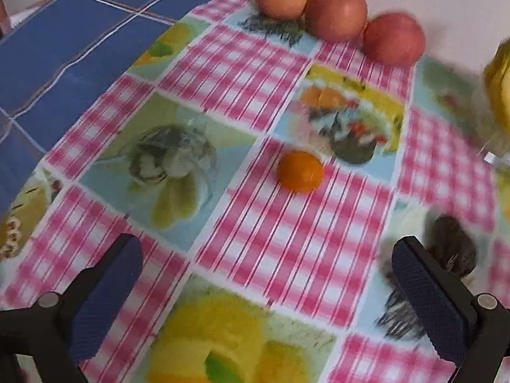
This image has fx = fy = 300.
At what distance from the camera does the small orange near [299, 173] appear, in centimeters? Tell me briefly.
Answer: Relative to the camera, the small orange near [299, 173] sits at a depth of 21.7 centimeters.
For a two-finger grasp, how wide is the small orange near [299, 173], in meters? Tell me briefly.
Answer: Width-wise, the small orange near [299, 173] comes in at 0.034 meters.
